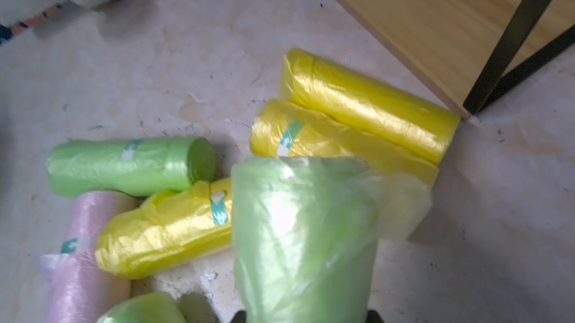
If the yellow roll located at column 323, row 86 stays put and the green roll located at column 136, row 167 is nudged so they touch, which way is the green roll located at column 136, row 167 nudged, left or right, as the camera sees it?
right
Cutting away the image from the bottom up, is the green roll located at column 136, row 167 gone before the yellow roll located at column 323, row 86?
yes
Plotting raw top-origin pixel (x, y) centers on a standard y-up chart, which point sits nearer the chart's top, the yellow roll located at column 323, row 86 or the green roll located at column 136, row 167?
the green roll
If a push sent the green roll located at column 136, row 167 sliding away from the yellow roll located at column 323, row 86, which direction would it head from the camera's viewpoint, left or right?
left
